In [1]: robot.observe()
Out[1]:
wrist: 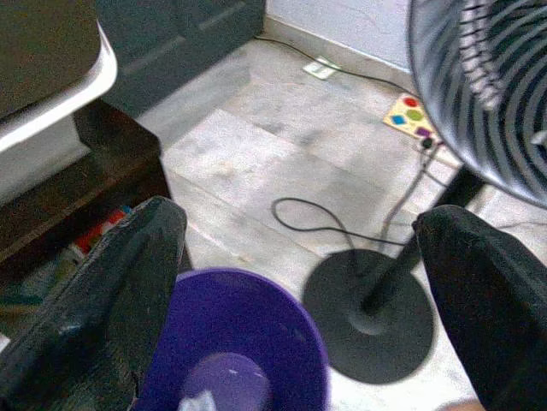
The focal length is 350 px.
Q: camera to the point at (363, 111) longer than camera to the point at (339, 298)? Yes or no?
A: Yes
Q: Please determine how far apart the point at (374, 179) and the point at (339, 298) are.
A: It's about 385 mm.
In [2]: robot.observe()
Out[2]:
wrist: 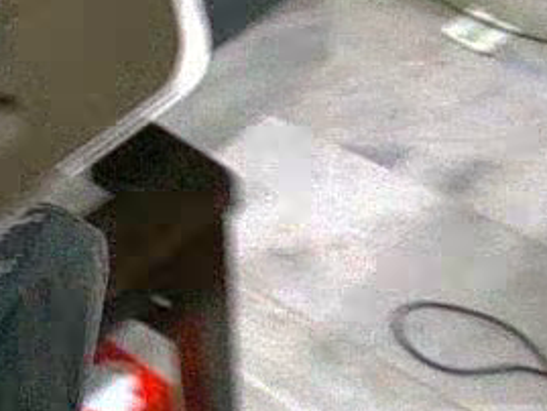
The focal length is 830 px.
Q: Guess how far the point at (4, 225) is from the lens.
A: The camera is 91 mm from the point at (4, 225).
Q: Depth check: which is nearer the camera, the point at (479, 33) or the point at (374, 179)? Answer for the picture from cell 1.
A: The point at (479, 33) is the nearer one.
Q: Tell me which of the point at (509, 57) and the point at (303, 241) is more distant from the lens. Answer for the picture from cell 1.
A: The more distant is the point at (303, 241).
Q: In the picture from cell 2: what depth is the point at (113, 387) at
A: Roughly 819 mm from the viewpoint.
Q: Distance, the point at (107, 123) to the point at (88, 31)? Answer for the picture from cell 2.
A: It comes to 50 mm.
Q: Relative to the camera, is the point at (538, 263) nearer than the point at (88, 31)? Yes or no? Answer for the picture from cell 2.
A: No
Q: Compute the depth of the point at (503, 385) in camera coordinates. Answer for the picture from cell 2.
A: 960 mm, roughly.
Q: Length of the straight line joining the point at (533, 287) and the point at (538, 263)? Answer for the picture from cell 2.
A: I'd say 43 mm.
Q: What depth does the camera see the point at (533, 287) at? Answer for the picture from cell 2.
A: About 1060 mm from the camera.
